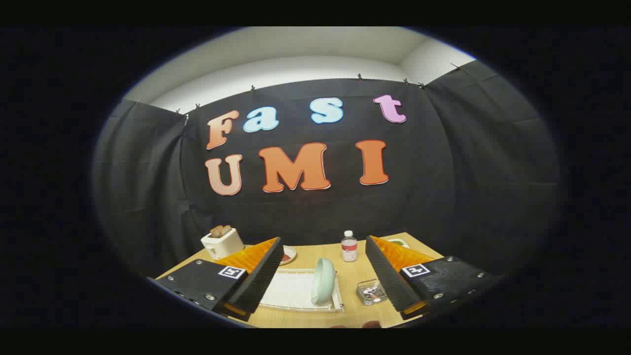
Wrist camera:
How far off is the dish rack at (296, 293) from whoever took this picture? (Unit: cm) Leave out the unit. 40.7
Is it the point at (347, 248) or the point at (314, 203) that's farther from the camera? point at (314, 203)
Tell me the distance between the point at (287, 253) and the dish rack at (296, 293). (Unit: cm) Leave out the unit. 30.8
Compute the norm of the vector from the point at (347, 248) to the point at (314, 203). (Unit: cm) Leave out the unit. 35.4
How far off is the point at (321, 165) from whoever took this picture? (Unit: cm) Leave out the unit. 83.3
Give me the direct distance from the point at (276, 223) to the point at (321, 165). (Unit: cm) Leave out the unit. 44.6
